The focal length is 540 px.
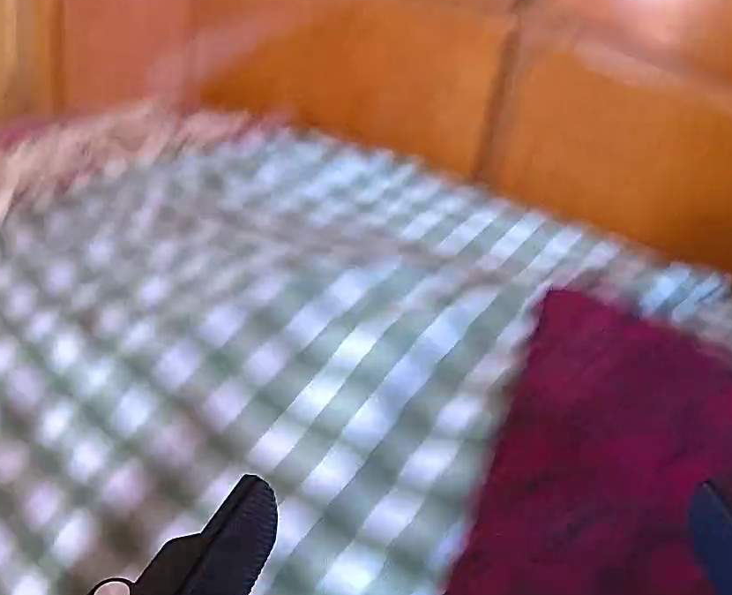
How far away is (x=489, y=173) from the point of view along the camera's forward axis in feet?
1.389

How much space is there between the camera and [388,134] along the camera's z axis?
45.4cm

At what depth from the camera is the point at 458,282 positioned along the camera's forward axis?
1.081ft

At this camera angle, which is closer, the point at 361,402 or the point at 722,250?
the point at 361,402

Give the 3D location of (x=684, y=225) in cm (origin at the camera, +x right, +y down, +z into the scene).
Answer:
(23.5, -5.8, 35.5)

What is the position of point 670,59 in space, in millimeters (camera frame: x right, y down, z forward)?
(198, -169, 305)

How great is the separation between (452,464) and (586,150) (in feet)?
0.874

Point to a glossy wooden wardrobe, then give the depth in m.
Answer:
[660,101], 0.323 m

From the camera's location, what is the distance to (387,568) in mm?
184

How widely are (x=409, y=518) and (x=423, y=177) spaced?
1.043 feet

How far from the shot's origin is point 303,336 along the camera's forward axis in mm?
281

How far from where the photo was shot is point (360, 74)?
43.9cm

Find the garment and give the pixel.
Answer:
(660, 418)

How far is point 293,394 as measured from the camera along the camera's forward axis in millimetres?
248

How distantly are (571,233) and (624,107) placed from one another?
11.2 cm

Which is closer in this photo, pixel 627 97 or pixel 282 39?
pixel 627 97

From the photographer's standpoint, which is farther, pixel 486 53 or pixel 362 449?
pixel 486 53

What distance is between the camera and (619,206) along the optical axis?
37.7 cm

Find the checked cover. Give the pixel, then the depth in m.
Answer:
(130, 383), 0.241 m

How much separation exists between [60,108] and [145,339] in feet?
2.076
